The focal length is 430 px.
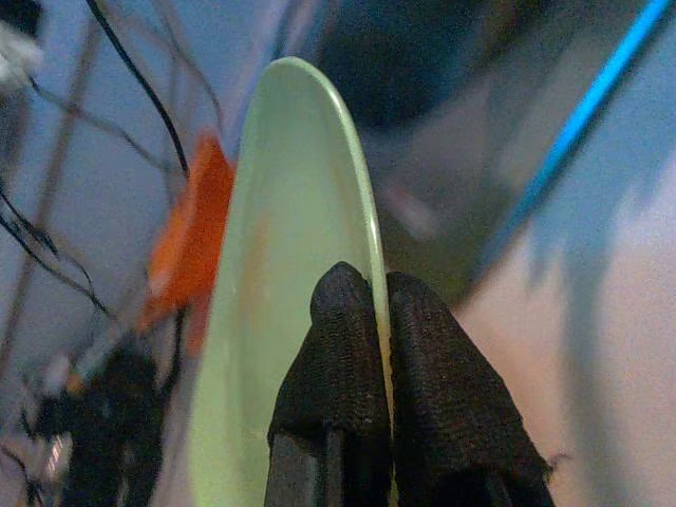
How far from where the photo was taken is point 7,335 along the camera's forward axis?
596 mm

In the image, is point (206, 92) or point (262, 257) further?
point (206, 92)

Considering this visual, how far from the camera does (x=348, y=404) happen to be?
6.0 centimetres

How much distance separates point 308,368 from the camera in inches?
2.67

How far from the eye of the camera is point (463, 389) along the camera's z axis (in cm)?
6.1

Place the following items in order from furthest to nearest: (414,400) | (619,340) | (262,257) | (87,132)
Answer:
1. (87,132)
2. (262,257)
3. (619,340)
4. (414,400)

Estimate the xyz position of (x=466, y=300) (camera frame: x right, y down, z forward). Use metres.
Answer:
(0.039, 0.013, 0.133)

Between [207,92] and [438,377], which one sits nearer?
[438,377]

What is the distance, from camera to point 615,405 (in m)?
0.092

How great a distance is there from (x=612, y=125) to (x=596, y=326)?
0.171 feet

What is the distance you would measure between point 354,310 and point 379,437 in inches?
0.88

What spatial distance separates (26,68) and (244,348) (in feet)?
1.404

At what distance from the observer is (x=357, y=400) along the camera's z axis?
0.061m

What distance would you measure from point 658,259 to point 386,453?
0.077 meters

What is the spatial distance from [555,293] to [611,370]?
2.3cm

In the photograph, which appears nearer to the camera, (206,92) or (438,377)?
(438,377)

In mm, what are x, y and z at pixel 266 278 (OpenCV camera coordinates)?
(-35, 9, 204)

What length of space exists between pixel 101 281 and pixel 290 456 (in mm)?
621

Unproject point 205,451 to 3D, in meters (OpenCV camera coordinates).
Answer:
(-0.067, 0.096, 0.212)

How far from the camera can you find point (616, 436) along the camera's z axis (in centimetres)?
9.0

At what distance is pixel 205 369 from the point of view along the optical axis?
0.236 metres

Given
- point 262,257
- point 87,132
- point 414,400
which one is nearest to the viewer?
point 414,400

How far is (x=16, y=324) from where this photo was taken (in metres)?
0.592
